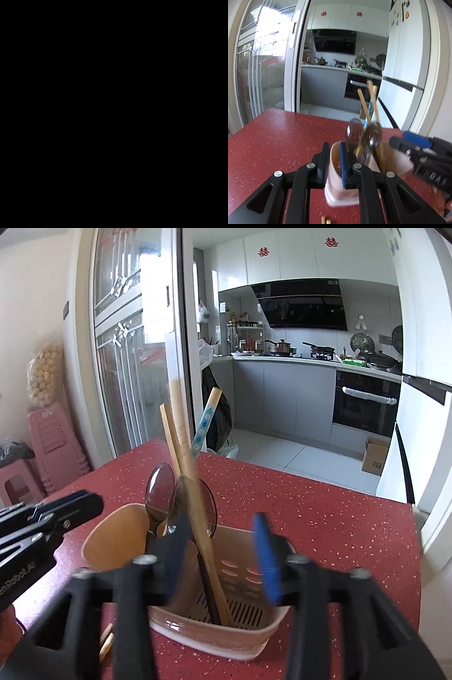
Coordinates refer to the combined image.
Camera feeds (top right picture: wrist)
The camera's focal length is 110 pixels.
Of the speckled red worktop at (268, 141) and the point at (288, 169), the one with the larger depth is the speckled red worktop at (268, 141).
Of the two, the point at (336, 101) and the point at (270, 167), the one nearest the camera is the point at (270, 167).
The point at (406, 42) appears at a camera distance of 0.544 m.
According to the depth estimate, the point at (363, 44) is 1.885 m from the camera.
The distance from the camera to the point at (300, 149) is 0.299 m.
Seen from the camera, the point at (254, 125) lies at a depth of 0.345 m.
